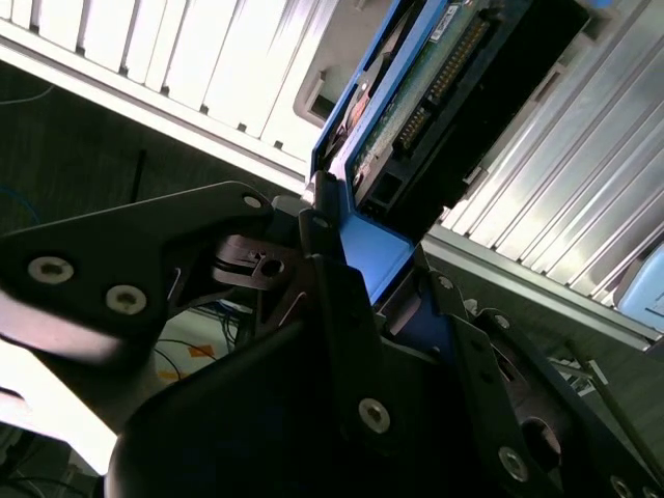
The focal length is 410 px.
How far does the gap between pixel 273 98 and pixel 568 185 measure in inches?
13.00

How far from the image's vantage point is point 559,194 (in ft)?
1.491

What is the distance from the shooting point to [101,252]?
0.243ft

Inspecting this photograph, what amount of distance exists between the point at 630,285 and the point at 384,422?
0.529 m

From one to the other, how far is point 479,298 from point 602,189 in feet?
3.851

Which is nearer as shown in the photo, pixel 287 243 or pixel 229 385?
pixel 229 385

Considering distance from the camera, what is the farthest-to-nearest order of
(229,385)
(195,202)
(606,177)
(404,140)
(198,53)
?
(606,177) → (198,53) → (404,140) → (195,202) → (229,385)

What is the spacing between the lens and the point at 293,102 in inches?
15.74

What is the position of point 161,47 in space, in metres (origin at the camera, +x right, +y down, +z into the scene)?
(-0.157, -0.184, 0.376)

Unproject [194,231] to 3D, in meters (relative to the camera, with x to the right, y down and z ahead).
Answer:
(-0.030, -0.003, 0.091)

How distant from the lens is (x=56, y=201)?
4.456 feet

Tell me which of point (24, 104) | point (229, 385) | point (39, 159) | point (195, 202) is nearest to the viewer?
point (229, 385)

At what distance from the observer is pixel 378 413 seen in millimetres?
69

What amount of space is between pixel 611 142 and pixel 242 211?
1.512ft

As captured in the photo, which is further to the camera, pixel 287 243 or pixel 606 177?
pixel 606 177

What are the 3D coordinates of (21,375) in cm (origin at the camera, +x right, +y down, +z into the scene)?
(-5.2, 2.1, 6.8)

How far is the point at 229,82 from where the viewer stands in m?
0.392

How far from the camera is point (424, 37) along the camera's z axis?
143 millimetres

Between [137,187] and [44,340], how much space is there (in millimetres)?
1386

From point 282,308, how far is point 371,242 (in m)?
0.042

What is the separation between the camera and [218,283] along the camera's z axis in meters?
0.108

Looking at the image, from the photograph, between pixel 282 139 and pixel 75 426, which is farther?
pixel 282 139

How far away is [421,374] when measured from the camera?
0.089 metres
